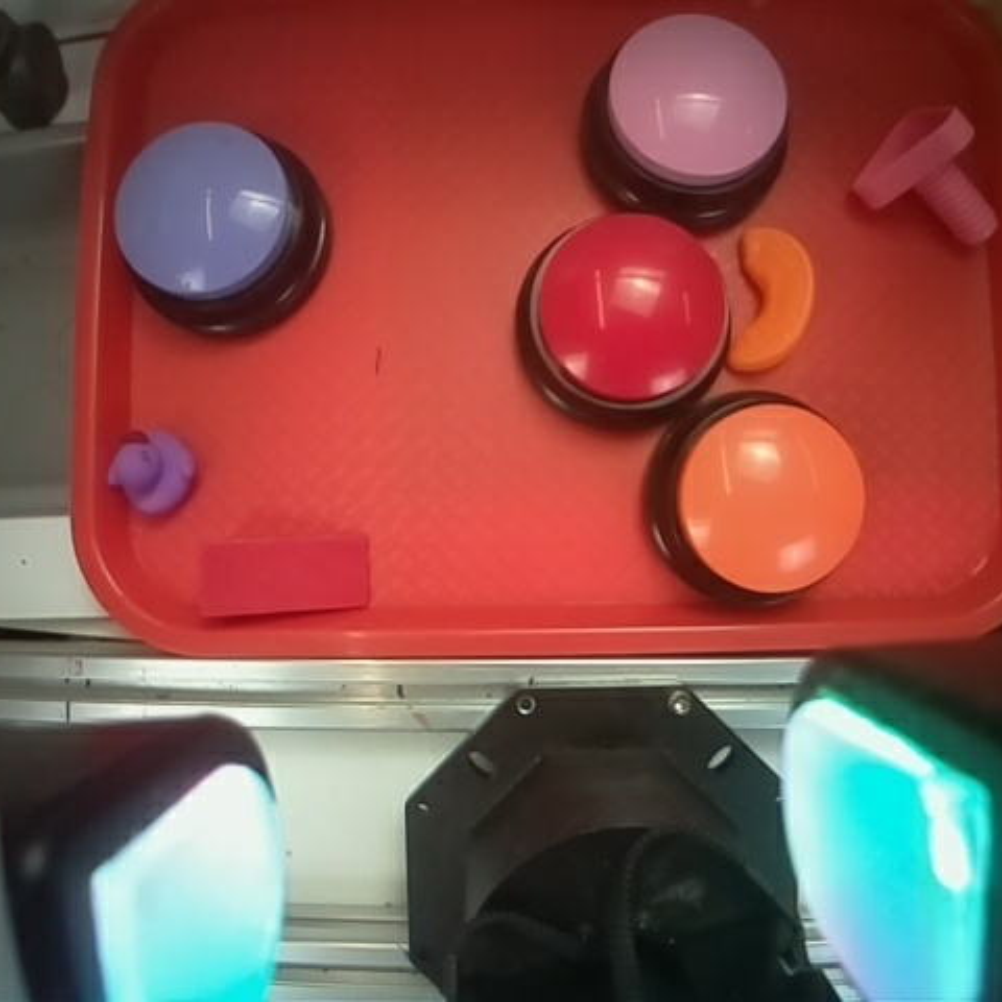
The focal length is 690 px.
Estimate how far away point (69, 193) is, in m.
0.30
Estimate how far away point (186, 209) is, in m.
0.25
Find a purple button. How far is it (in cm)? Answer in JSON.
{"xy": [698, 103], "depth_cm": 26.3}
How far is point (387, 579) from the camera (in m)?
0.28
